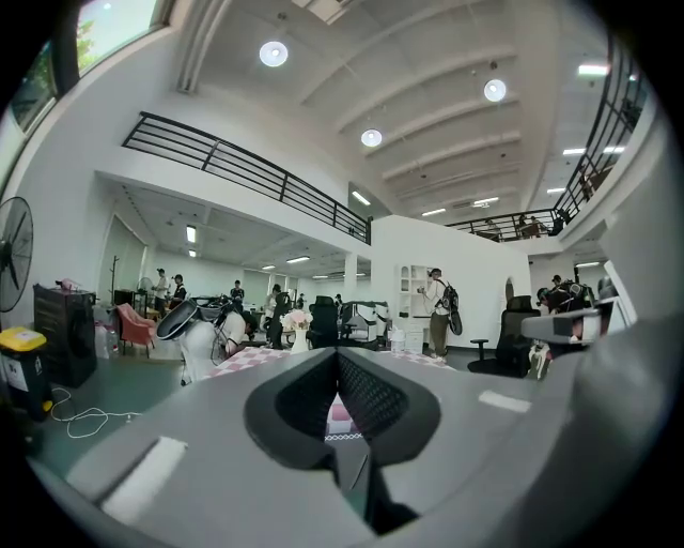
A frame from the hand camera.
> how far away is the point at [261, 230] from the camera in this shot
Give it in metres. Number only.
3.57
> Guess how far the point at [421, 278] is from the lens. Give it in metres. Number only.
3.18
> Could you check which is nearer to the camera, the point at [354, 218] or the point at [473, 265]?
point at [473, 265]
